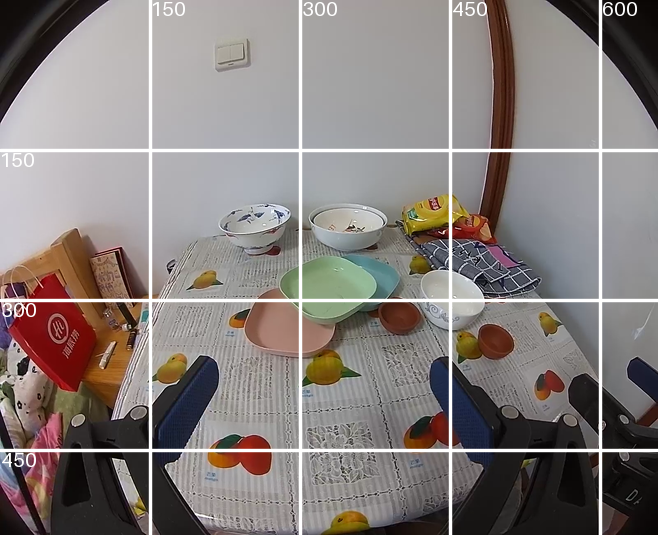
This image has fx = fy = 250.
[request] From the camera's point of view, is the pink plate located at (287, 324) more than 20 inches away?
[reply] no
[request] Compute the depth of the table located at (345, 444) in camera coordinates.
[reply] 10.3 inches
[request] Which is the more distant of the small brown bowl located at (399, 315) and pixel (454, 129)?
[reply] pixel (454, 129)
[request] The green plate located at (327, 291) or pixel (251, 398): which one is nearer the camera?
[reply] pixel (251, 398)
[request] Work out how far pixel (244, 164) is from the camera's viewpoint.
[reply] 23.7 inches
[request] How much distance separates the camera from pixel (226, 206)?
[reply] 25.9 inches
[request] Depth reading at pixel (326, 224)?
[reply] 26.2 inches
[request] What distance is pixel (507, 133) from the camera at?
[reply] 21.2 inches
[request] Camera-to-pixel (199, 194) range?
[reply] 24.5 inches
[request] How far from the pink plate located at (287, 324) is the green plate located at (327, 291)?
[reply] 3.5 inches
